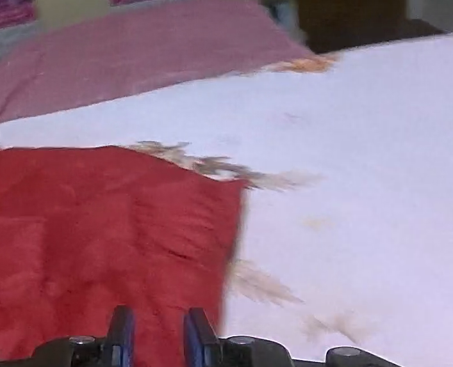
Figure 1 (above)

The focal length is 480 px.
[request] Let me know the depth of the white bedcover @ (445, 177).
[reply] It's 12 inches away.
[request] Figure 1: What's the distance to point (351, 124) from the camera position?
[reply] 15 inches, roughly.
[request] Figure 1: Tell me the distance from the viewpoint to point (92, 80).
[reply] Estimated at 49 inches.
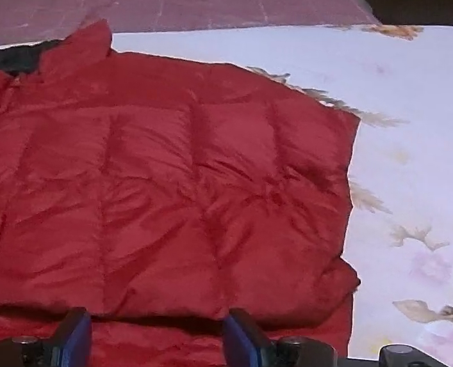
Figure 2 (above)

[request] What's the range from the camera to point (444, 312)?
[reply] It's 9 inches away.
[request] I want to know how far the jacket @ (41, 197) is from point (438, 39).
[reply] About 19 inches.
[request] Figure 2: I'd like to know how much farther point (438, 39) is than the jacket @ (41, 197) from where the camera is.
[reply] Point (438, 39) is farther by 9 inches.
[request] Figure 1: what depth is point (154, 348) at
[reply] Depth: 9 inches.
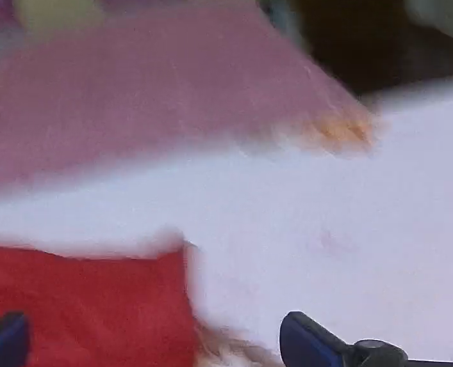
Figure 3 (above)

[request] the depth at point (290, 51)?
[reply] 52 inches.
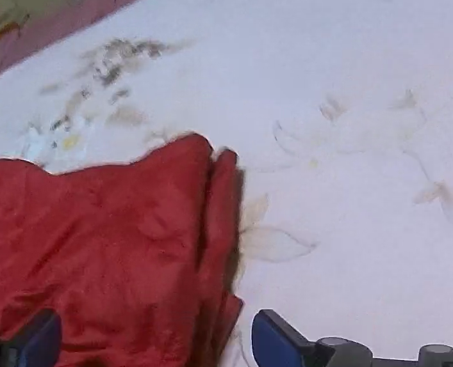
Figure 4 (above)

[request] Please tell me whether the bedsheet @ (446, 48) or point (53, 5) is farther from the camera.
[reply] Looks like point (53, 5).
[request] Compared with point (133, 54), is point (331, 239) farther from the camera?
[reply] no
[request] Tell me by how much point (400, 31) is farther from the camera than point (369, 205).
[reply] The gap is 3 inches.
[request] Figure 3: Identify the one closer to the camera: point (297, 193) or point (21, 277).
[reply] Point (21, 277).
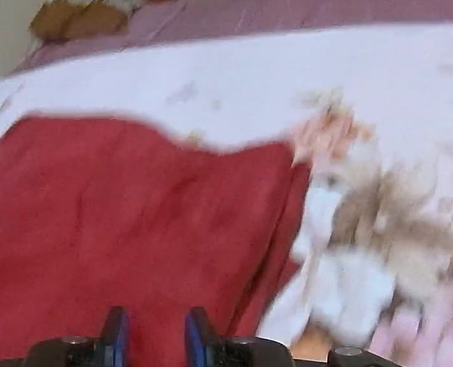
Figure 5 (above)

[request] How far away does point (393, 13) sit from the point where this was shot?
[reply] 52 inches, roughly.
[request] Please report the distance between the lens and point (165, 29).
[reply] Maybe 68 inches.
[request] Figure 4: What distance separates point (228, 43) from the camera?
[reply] Looks like 16 inches.
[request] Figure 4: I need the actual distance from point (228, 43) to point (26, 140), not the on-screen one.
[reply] Approximately 9 inches.
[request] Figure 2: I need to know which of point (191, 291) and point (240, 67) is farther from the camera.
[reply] Point (240, 67).
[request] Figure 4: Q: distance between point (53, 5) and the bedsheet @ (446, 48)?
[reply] Roughly 99 inches.
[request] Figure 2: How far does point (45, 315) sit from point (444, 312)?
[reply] Roughly 8 inches in a straight line.
